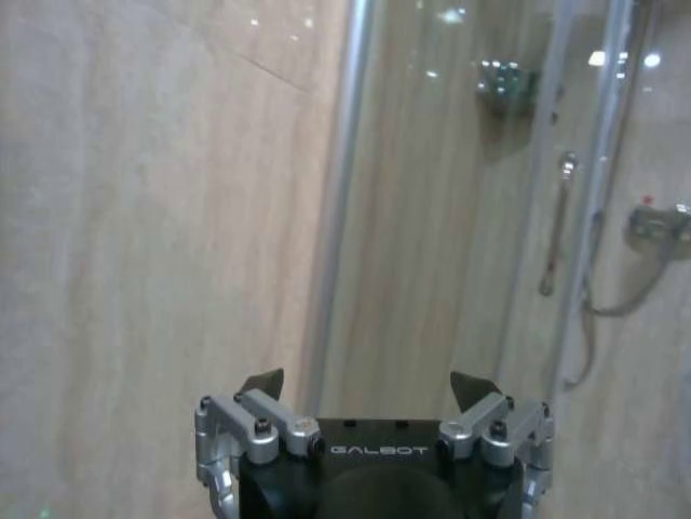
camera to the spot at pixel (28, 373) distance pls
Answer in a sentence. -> Relative to the camera, the spot at pixel (28, 373) sits at a depth of 17in.
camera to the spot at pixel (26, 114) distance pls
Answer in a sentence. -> Relative to the camera, the spot at pixel (26, 114) sits at a depth of 16in.
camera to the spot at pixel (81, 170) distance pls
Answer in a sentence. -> Relative to the camera, the spot at pixel (81, 170) sits at a depth of 18in.
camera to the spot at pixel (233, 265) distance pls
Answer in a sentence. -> Relative to the camera, the spot at pixel (233, 265) sits at a depth of 24in.
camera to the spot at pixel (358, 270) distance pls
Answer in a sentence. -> Relative to the camera, the spot at pixel (358, 270) sits at a depth of 28in.
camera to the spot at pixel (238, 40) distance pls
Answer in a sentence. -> Relative to the camera, the spot at pixel (238, 40) sits at a depth of 23in.
